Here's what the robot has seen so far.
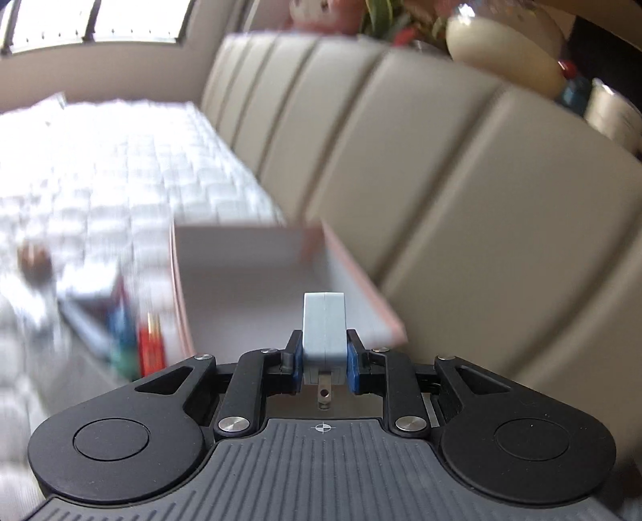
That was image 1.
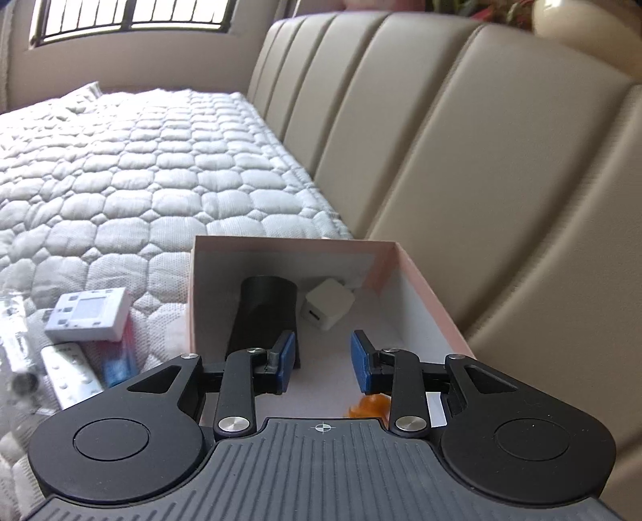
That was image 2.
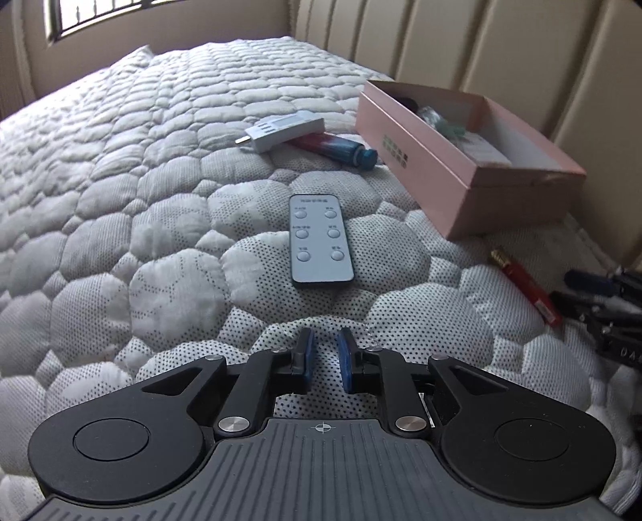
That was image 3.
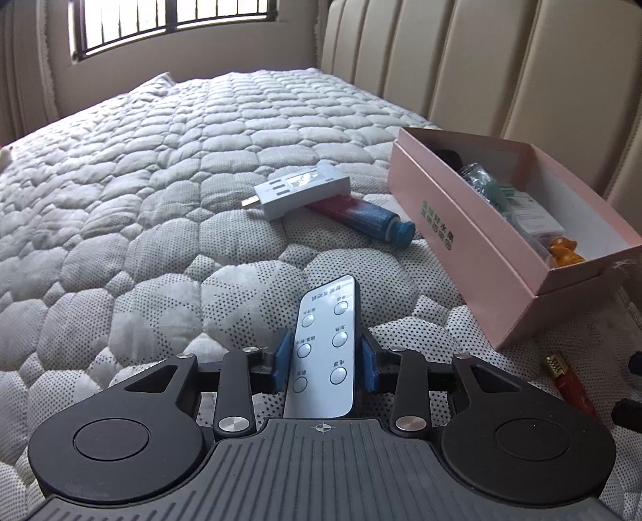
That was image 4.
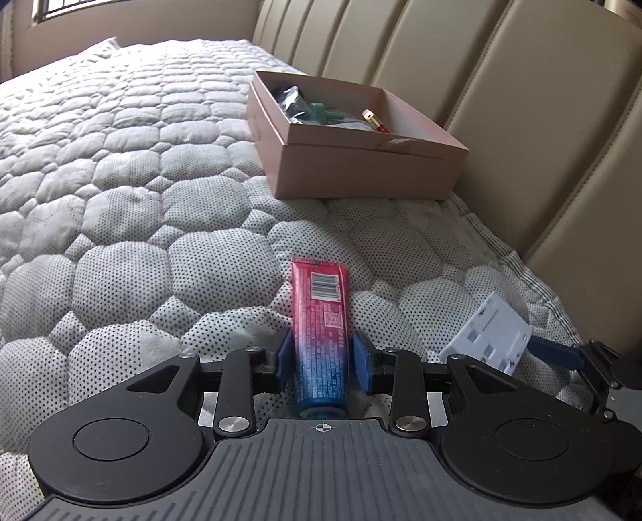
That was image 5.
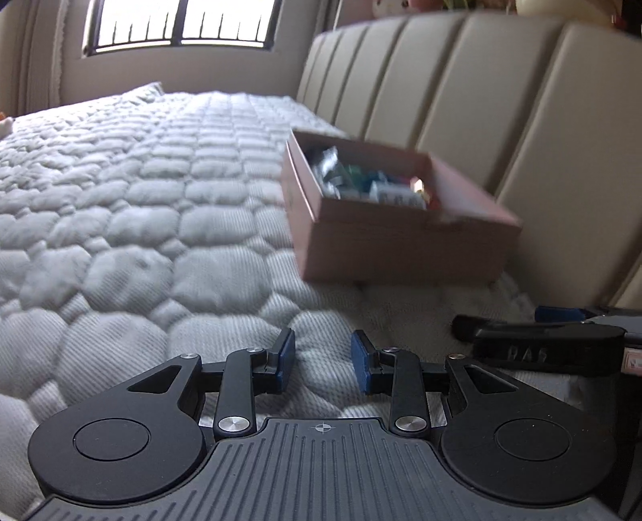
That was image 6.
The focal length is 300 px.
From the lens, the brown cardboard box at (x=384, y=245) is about 8.5 inches away.
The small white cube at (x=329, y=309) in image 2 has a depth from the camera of 10.8 inches.
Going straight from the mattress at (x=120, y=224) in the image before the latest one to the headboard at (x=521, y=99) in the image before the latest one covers 16.3 inches.
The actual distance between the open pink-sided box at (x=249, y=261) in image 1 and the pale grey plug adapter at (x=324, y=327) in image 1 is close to 11.2 inches.
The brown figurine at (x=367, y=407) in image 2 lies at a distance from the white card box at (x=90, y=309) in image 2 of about 9.3 inches.
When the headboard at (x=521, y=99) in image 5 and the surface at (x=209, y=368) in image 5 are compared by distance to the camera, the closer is the surface at (x=209, y=368) in image 5.
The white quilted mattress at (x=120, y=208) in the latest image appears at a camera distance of 10.1 inches.
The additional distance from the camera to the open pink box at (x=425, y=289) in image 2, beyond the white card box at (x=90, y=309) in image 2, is 2.8 inches.
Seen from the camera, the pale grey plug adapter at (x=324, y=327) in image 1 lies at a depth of 4.9 inches.
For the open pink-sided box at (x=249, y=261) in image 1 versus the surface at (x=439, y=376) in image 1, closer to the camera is the surface at (x=439, y=376) in image 1.
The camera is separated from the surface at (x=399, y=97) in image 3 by 12.5 inches.
